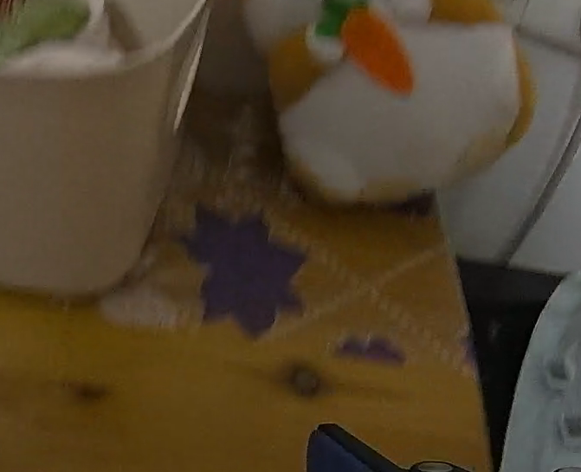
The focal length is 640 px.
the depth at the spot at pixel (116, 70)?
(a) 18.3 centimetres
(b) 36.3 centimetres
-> a
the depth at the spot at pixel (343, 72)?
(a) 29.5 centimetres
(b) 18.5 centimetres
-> a
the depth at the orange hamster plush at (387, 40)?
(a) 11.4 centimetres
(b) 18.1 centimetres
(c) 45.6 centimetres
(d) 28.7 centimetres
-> d
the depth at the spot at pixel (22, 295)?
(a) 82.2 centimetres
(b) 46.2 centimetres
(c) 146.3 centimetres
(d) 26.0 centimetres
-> d
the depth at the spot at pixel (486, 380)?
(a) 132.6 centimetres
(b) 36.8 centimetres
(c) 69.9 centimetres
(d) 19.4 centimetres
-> b
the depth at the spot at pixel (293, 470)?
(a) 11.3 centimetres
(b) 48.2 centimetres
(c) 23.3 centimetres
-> c
